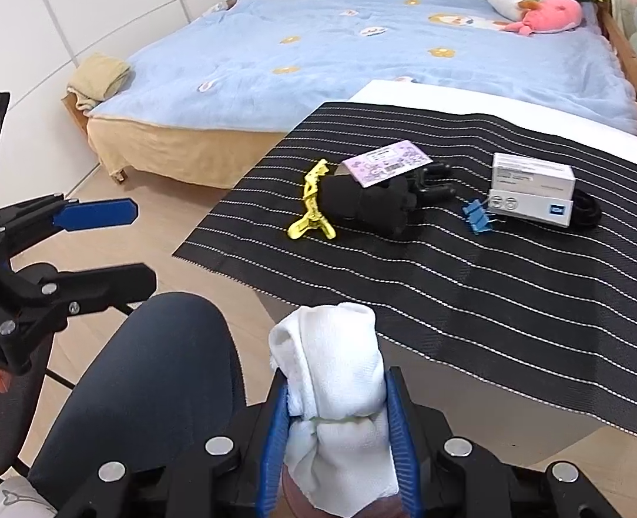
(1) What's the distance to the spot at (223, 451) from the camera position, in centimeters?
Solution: 7.2 cm
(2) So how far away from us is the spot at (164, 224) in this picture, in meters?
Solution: 1.227 m
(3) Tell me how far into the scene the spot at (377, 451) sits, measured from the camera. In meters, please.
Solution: 0.101 m
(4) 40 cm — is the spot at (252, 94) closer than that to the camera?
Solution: no
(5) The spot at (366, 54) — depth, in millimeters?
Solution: 783 mm
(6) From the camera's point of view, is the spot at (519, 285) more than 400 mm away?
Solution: no
